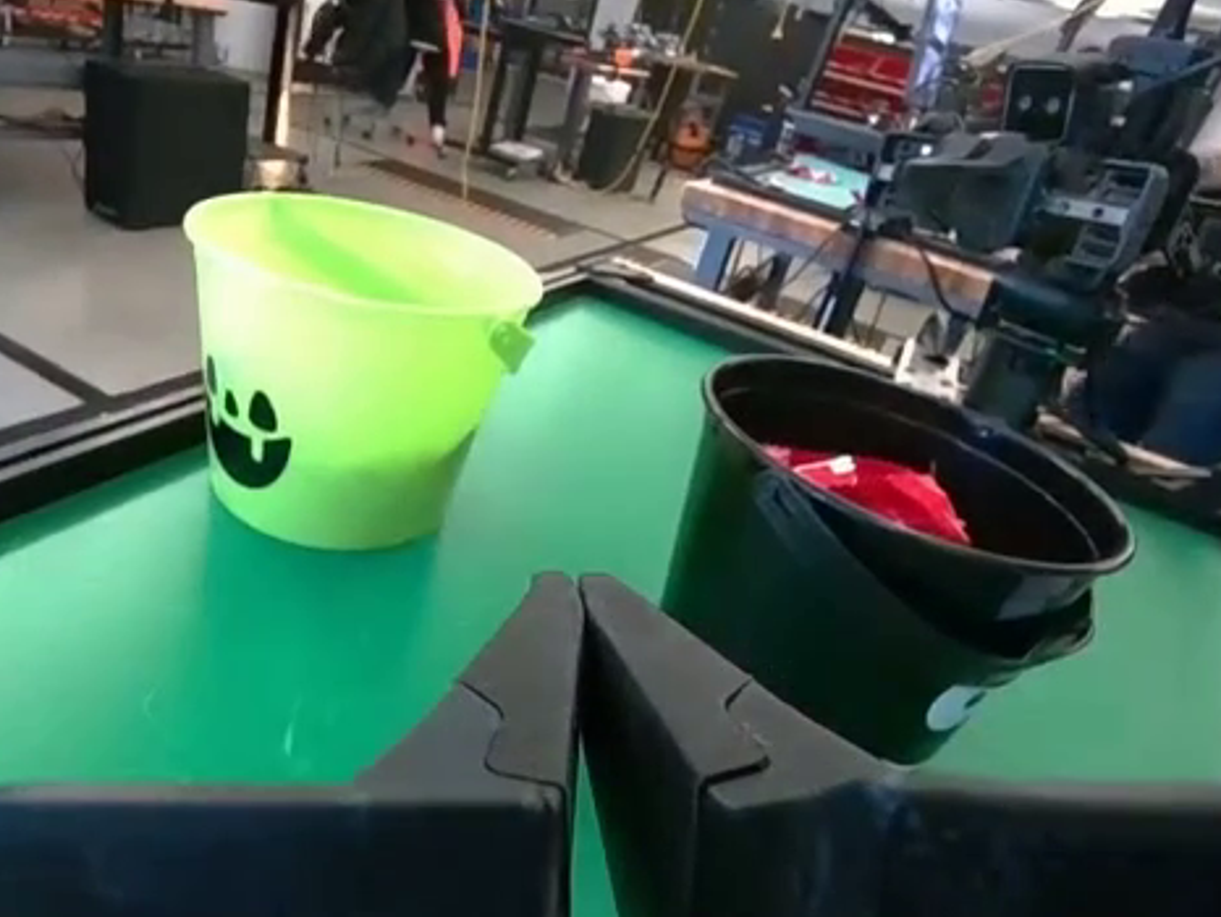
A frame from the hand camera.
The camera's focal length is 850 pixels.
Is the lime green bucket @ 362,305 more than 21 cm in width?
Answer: No
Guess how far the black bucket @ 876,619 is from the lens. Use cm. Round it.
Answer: Approx. 22 cm
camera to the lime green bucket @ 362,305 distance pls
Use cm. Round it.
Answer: Approx. 29 cm
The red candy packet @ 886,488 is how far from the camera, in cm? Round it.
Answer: Approx. 28 cm
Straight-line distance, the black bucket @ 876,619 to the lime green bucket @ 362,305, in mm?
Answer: Approx. 185 mm
